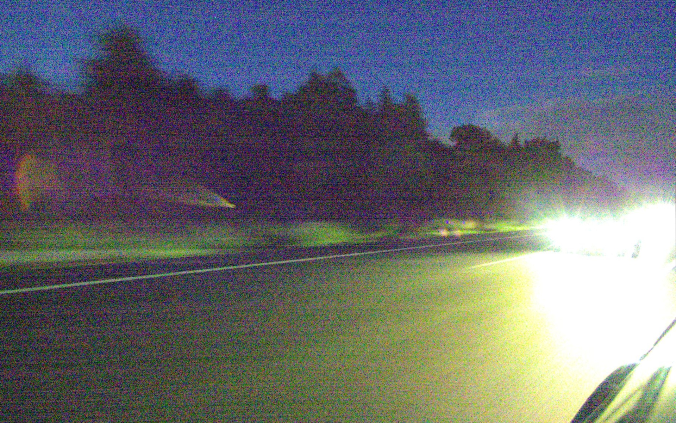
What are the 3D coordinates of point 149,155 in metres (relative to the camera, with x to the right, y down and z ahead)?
(-9.38, -2.52, 17.85)

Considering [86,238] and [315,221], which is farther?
[315,221]

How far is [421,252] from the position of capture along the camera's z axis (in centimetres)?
1226

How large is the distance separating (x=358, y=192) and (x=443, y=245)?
34.0 feet

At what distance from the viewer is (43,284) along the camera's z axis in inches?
272

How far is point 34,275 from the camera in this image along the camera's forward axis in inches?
310

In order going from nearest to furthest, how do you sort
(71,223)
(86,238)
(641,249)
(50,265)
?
(50,265)
(86,238)
(71,223)
(641,249)

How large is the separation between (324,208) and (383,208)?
4951 millimetres

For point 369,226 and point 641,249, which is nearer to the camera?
point 641,249

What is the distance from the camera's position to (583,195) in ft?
212

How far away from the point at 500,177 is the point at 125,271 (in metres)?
39.4

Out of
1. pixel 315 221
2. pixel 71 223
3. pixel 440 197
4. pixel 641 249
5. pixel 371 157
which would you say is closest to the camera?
pixel 71 223

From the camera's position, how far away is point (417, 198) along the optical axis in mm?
27966

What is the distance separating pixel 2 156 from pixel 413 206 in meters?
23.4

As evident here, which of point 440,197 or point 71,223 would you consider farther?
point 440,197

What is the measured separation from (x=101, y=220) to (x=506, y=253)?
48.7 ft

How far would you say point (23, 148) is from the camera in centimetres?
1274

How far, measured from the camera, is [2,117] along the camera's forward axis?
43.2 feet

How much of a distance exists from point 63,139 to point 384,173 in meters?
19.4

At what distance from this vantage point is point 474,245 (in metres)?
14.8

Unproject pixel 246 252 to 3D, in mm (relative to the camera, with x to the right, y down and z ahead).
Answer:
(-3041, 1498, 12177)

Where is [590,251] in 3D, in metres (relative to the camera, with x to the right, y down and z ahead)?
(9.45, 1.57, 12.87)

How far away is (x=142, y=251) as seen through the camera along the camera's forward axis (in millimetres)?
10686
